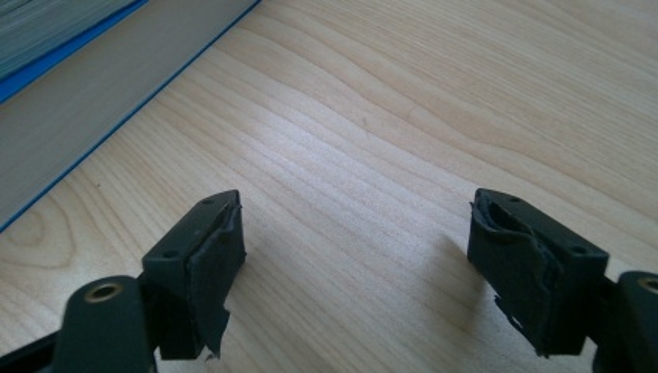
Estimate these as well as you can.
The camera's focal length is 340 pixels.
Q: Does the gap between the lens and pixel (x=615, y=266) exceed 23 centimeters? Answer yes or no.
A: No
Q: Does the gap between the lens and the flat book at (x=86, y=86) exceed 6 centimeters? Answer yes or no.
A: Yes
Q: Does the gap between the lens and pixel (x=424, y=149) exceed 8 centimeters? Answer yes or no.
A: Yes
Q: Does the gap between the lens and pixel (x=453, y=59) exceed 30 centimeters? Answer yes or no.
A: No
Q: Does the gap between the lens and pixel (x=570, y=81) exceed 6.3 centimeters? Answer yes or no.
A: Yes
Q: Does the gap between the lens and pixel (x=525, y=246) exceed 3 centimeters? Answer yes or no.
A: Yes
